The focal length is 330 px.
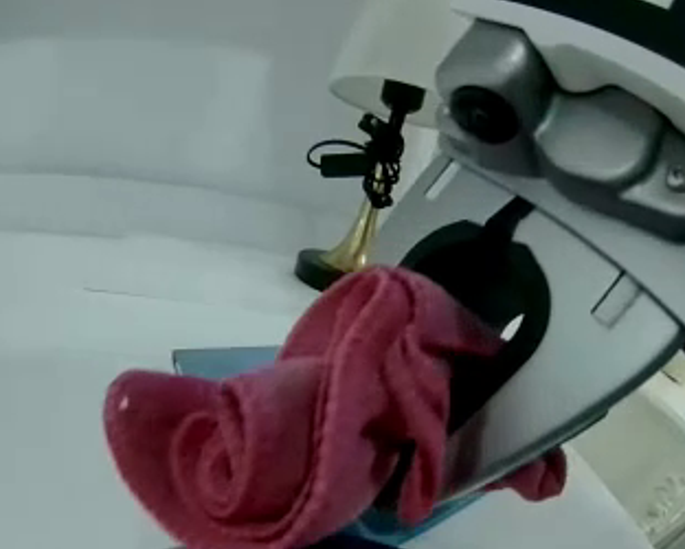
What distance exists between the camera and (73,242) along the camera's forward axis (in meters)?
0.34

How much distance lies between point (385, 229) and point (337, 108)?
0.40 m

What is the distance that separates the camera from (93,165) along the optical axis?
38.9cm

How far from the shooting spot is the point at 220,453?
0.07 meters

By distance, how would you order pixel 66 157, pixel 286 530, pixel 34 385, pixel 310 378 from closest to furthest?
pixel 286 530 → pixel 310 378 → pixel 34 385 → pixel 66 157

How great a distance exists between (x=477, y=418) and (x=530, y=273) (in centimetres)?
5.1

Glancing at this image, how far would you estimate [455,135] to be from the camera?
0.419 feet

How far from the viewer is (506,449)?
0.10 meters

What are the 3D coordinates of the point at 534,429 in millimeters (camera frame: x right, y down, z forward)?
(62, 44, 91)

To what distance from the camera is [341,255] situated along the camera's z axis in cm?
39.1

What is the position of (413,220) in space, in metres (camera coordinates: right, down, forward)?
(0.029, -0.022, 0.140)

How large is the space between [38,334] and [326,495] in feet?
0.72

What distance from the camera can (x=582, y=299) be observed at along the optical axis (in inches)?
3.70

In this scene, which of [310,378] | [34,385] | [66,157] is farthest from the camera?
[66,157]

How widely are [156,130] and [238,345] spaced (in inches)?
14.00

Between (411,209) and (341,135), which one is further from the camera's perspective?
(341,135)

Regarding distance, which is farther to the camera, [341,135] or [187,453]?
[341,135]

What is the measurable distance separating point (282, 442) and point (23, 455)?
0.12 meters

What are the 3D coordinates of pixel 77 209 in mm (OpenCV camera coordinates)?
(-343, -109, 371)

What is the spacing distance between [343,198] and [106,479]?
0.47 m

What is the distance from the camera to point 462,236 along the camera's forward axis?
12.5 centimetres

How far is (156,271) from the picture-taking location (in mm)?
307

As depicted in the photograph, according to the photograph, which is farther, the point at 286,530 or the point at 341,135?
the point at 341,135
